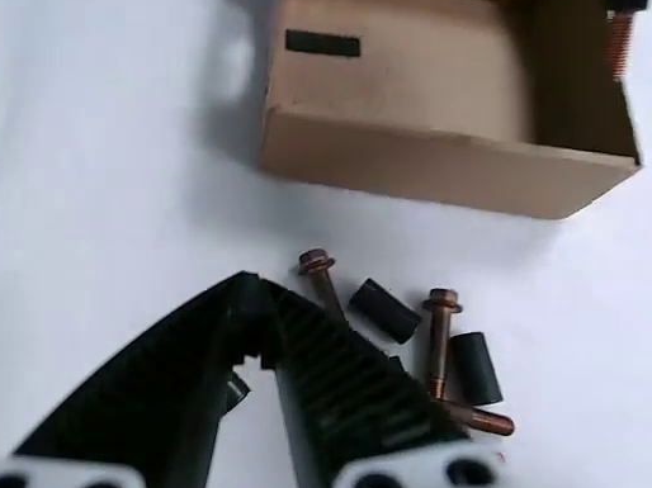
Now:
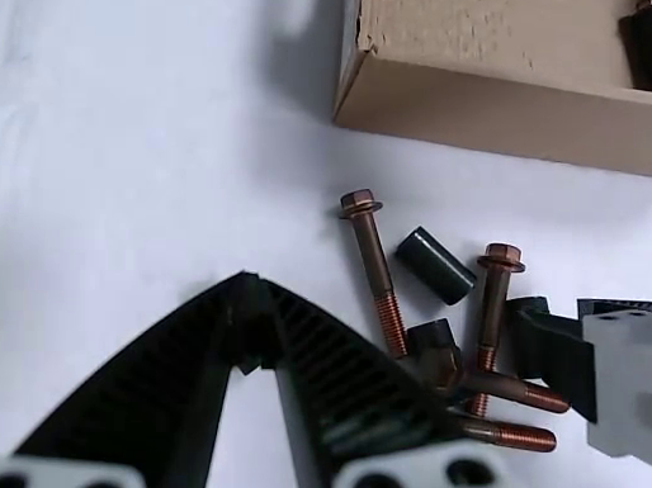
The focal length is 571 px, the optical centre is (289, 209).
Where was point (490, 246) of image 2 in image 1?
[431, 291]
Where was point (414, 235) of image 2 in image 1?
[365, 285]
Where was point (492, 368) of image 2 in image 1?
[443, 397]
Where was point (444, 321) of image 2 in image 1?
[396, 358]
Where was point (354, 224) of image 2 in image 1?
[312, 279]
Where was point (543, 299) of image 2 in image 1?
[480, 334]
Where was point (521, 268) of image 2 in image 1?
[460, 308]
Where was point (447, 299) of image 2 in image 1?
[398, 339]
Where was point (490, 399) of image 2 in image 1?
hidden
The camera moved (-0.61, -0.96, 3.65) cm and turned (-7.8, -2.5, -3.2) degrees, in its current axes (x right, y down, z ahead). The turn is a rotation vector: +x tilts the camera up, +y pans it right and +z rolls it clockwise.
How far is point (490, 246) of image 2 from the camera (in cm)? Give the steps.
Same point in image 1: (431, 291)
Lens distortion: small
Corrected for the turn = (431, 291) rotated by (7.8, 2.5, 3.2) degrees = (453, 222)
Disparity in x = 453 − 490 = -37 px
Pixels from centre = 453 − 289 = 164 px
Depth = (focal length × move right − pixels from centre × move ahead) ÷ disparity = (571 × (-0.61) − 164 × 3.65) ÷ (-37) = (-348.31 − 598.6) ÷ (-37) = -946.91 ÷ (-37) = 25.6 cm
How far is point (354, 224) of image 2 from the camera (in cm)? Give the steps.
Same point in image 1: (312, 279)
Lens distortion: small
Corrected for the turn = (312, 279) rotated by (7.8, 2.5, 3.2) degrees = (335, 203)
Disparity in y = 203 − 224 = -21 px
Pixels from centre = 203 − 209 = -6 px
Depth = (focal length × move down − pixels from centre × move ahead) ÷ disparity = (571 × (-0.96) − (-6) × 3.65) ÷ (-21) = (-548.16 − (-21.9)) ÷ (-21) = -526.26 ÷ (-21) = 25.1 cm
